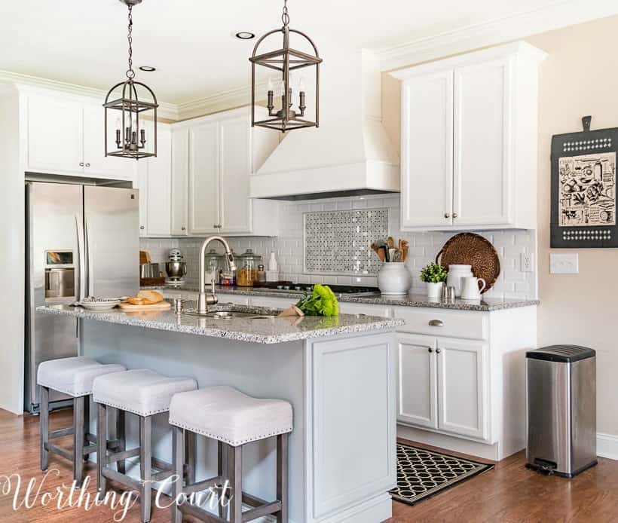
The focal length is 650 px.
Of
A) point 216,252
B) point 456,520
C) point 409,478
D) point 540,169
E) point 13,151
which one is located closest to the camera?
point 456,520

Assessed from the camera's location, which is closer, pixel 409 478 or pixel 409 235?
pixel 409 478

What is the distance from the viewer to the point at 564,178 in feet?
12.9

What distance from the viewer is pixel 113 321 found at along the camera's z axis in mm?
3100

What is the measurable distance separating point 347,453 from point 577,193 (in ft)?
7.24

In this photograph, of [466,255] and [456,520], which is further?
[466,255]

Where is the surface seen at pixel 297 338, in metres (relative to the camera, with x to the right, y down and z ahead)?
(-0.04, 0.29, 2.46)

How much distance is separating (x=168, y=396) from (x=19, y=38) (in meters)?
2.99

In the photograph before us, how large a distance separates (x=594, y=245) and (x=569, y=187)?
0.38m

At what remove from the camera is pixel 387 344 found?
298cm

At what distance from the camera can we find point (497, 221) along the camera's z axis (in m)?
3.89

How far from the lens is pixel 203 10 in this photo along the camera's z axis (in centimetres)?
403

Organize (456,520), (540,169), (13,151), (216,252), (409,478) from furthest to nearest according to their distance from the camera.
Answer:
(216,252)
(13,151)
(540,169)
(409,478)
(456,520)

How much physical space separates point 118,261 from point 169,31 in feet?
6.34

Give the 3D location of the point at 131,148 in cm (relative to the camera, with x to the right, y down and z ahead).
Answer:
(-94, -60, 344)

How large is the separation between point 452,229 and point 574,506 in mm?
1780

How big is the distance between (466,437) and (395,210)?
178 centimetres

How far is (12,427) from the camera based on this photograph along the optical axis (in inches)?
175

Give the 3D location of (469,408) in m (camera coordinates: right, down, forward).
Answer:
(0.93, 0.85, 3.76)

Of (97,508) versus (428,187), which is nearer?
(97,508)

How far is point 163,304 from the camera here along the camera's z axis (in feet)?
11.7

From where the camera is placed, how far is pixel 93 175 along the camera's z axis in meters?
5.45

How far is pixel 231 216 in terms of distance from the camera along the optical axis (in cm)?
568
